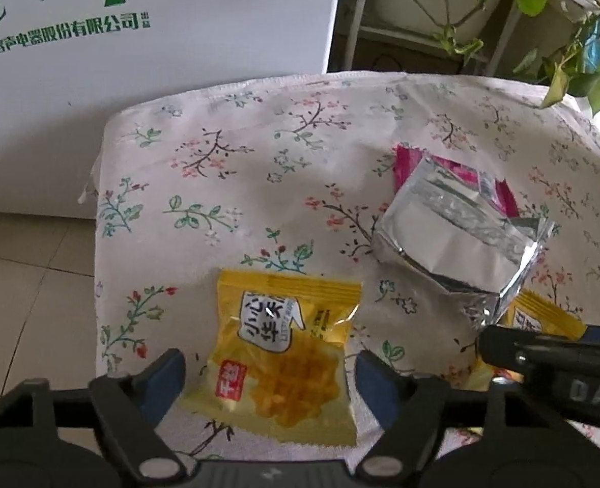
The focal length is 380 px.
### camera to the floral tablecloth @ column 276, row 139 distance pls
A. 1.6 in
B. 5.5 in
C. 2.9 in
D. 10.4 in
D

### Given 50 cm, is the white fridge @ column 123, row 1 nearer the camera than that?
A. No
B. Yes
B

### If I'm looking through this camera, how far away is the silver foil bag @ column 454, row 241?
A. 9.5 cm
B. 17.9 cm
B

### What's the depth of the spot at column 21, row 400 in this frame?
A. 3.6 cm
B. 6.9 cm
B

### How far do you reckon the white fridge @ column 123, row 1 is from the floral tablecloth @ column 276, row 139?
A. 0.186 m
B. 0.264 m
A

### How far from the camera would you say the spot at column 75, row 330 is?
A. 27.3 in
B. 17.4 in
B

